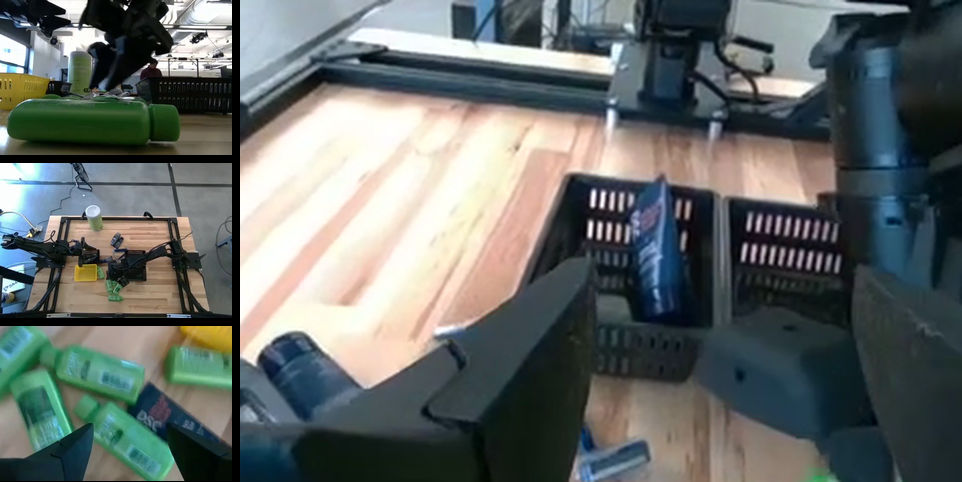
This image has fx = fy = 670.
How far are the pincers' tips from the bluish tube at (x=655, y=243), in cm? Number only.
33
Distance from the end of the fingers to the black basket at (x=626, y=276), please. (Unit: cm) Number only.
36
